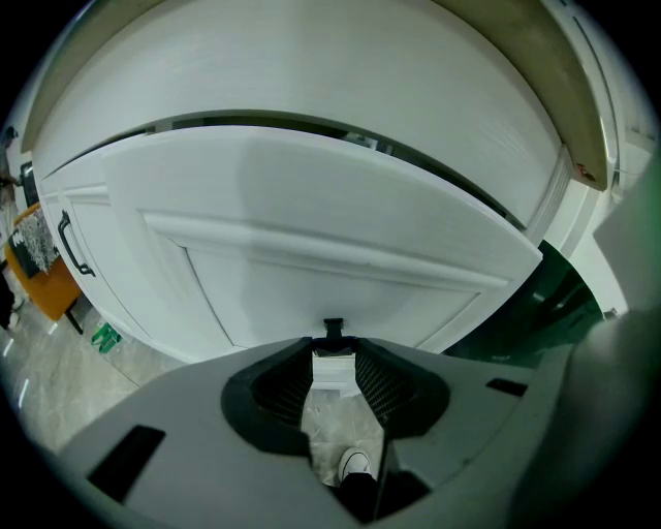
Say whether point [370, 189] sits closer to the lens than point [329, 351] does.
Yes.
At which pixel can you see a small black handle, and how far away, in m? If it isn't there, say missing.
[333, 329], 0.12 meters
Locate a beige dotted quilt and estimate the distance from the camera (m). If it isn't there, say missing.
missing
